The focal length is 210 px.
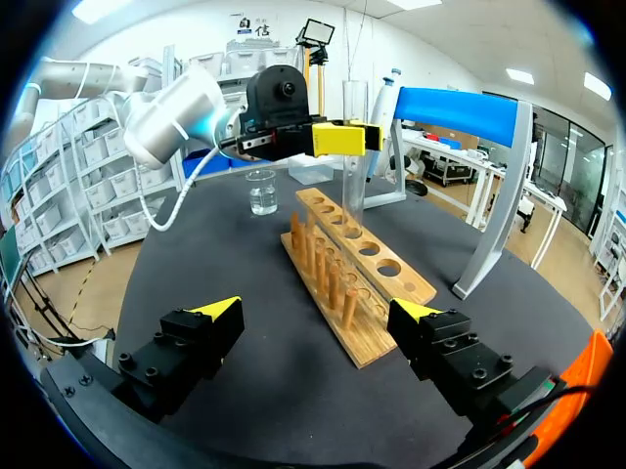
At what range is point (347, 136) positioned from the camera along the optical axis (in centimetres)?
13.8

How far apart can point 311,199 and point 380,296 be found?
0.532ft

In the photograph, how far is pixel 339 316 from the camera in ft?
0.681

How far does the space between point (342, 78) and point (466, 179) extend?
272.7 cm

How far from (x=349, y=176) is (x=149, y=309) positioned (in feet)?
1.047

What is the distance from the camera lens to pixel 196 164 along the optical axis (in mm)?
1457

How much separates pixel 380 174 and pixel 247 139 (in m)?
3.065

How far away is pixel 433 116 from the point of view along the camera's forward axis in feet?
0.812

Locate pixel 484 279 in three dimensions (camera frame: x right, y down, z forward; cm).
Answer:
(27.0, 8.3, 24.3)

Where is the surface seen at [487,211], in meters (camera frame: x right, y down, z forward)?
(2.309, -0.227, 2.084)

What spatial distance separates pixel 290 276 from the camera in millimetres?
282

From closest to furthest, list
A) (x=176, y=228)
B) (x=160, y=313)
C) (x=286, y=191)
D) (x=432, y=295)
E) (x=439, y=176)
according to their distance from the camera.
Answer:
(x=432, y=295) → (x=160, y=313) → (x=176, y=228) → (x=286, y=191) → (x=439, y=176)

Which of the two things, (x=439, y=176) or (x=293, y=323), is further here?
(x=439, y=176)

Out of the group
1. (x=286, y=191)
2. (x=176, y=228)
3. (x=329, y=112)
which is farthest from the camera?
(x=329, y=112)

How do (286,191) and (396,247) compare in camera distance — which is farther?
(286,191)

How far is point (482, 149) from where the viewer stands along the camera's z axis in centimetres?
304.7

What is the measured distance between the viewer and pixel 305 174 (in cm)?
56.8

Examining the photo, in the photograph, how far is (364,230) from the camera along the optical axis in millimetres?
220

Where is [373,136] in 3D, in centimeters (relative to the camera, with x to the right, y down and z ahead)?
(4.6, -7.6, 15.5)

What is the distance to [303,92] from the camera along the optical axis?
20.7cm

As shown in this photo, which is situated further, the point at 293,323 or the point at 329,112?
the point at 329,112

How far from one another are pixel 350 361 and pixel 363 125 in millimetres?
217

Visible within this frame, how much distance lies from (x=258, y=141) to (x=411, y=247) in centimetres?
28.8
